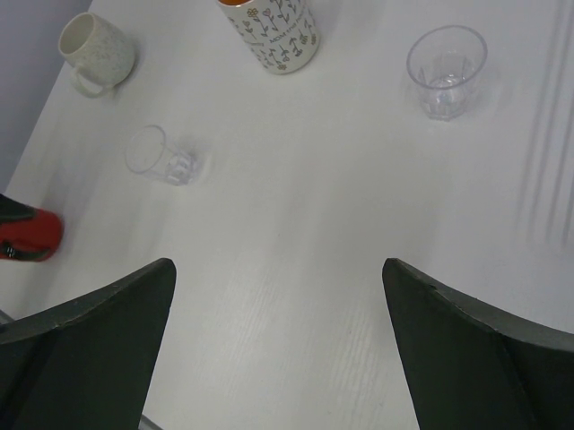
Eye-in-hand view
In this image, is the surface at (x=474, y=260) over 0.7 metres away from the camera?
Nope.
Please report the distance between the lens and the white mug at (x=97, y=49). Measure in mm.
520 millimetres.
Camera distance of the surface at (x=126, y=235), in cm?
49.5 centimetres.
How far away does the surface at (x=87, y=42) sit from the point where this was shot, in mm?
509 millimetres.
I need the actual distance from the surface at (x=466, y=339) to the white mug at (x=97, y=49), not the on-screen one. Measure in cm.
61.4 centimetres.
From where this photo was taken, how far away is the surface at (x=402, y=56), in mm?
395 millimetres.
